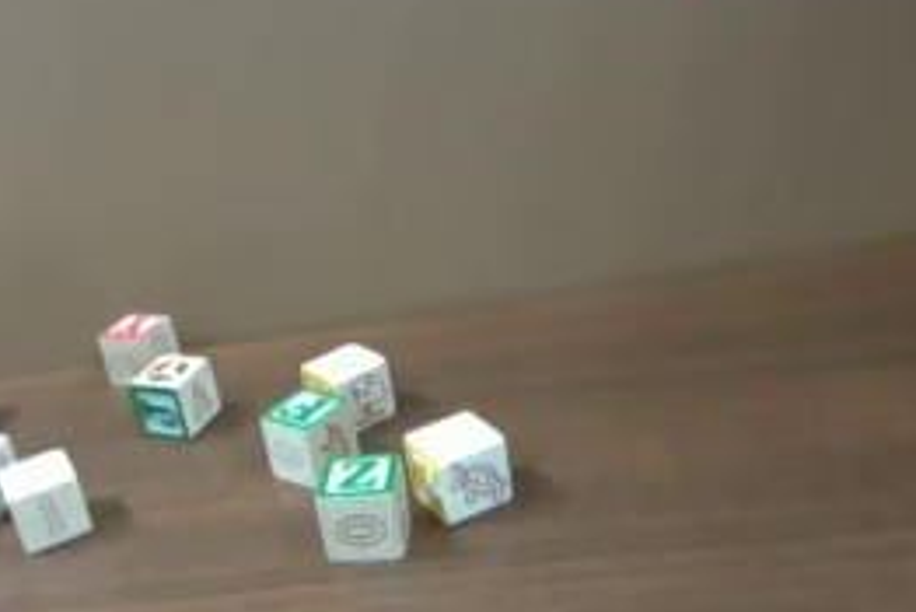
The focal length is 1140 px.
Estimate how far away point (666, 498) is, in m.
0.434
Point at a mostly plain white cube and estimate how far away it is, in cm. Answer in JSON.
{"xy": [43, 494], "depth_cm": 47.7}
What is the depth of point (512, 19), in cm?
56.1
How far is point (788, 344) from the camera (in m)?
0.521
